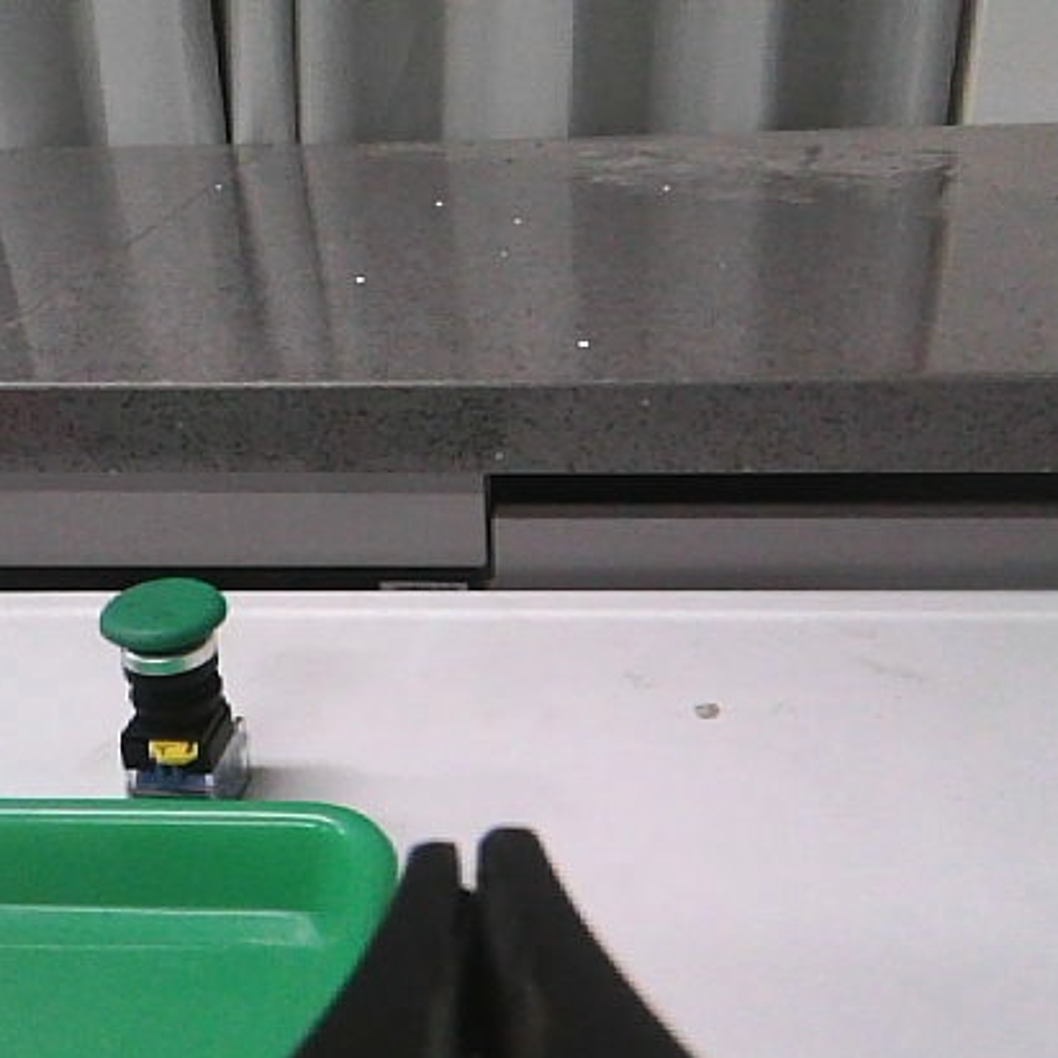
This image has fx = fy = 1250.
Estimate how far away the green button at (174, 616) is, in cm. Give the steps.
Real span ~ 3.7 cm
Endpoints: (101, 616), (224, 616)
Apparent span = 224 - 101 = 123 px
Depth = focal length * real span / apparent span = 1250 * 3.7 / 123 = 37.6 cm
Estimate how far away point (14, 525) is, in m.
0.559
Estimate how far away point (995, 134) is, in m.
0.946
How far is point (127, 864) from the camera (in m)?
0.378
